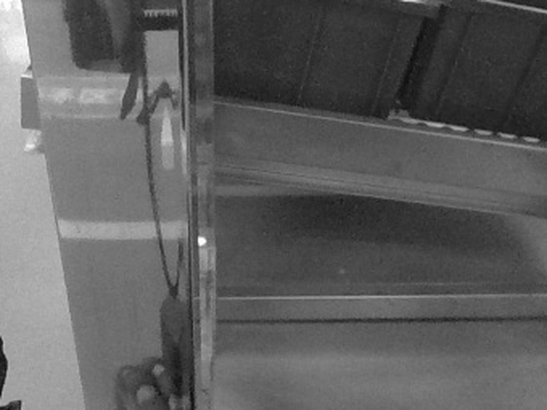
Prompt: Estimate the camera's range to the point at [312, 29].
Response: The camera depth at the point at [312, 29] is 81.6 centimetres.

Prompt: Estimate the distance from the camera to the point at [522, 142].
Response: Looking through the camera, the point at [522, 142] is about 89.2 centimetres away.

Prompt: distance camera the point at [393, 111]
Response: The camera is separated from the point at [393, 111] by 91.9 centimetres.

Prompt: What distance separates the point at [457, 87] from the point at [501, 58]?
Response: The actual distance between the point at [457, 87] and the point at [501, 58] is close to 6.4 centimetres.

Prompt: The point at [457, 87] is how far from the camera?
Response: The distance from the camera to the point at [457, 87] comes out to 88.5 centimetres.

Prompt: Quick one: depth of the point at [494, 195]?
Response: The point at [494, 195] is at a depth of 91.7 centimetres.

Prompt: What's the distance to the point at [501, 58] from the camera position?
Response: The camera sees the point at [501, 58] at a depth of 86.7 centimetres.

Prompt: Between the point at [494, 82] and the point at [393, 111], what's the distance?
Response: In the real scene, the point at [494, 82] and the point at [393, 111] are separated by 13.6 centimetres, point to point.

